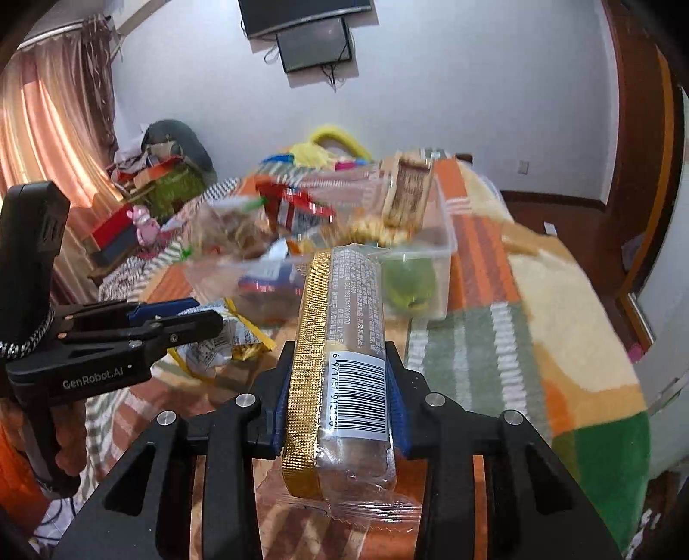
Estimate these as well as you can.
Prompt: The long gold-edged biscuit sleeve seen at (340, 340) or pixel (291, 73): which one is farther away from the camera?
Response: Pixel (291, 73)

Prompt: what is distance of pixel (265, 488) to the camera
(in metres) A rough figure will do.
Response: 0.13 metres

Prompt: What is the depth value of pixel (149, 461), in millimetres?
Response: 47 millimetres

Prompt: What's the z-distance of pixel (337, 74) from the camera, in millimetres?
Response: 1147 millimetres

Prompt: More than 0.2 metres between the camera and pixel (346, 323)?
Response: No

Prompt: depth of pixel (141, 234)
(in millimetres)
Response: 943 millimetres

